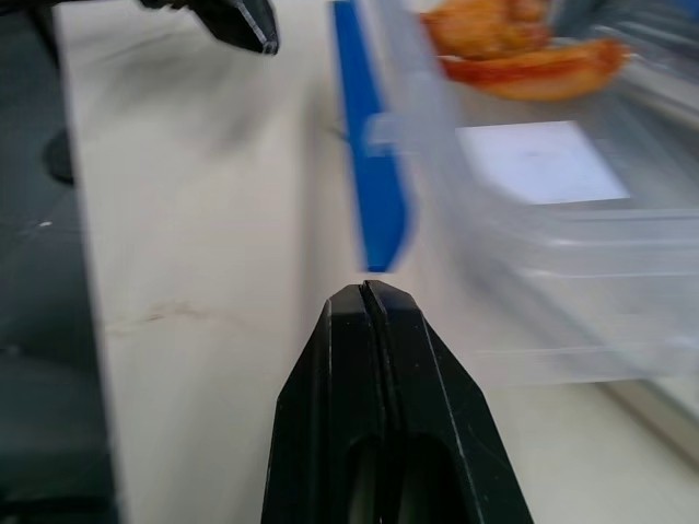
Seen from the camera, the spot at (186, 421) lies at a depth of 144 millimetres.
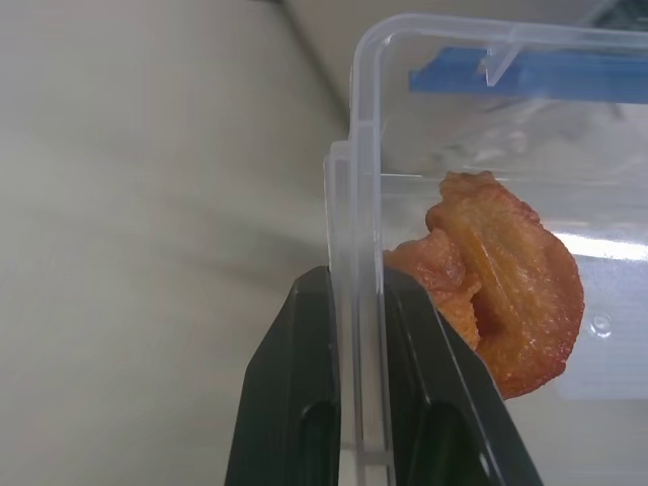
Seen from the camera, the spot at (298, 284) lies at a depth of 82 millimetres.
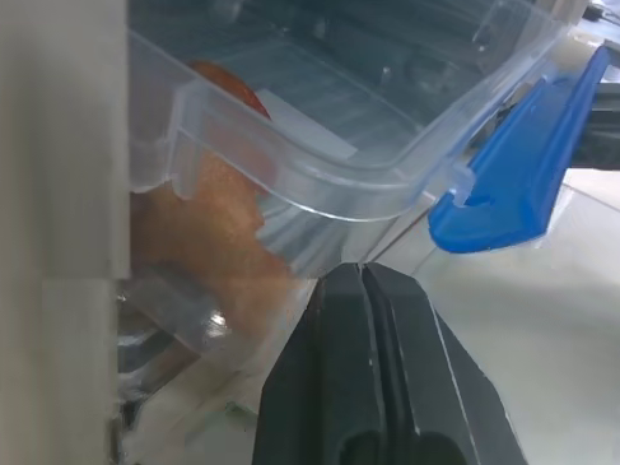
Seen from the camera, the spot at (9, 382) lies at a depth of 77 millimetres.
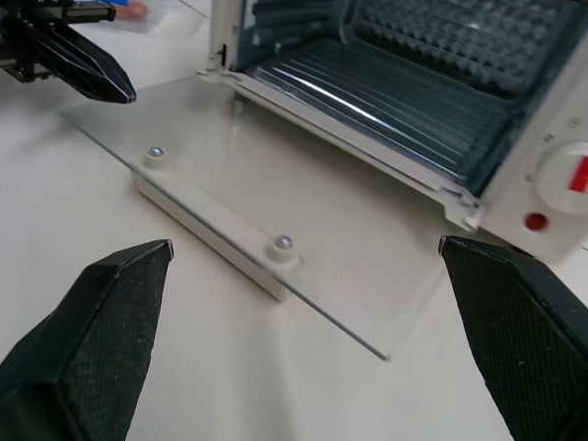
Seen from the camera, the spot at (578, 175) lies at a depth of 213 millimetres.
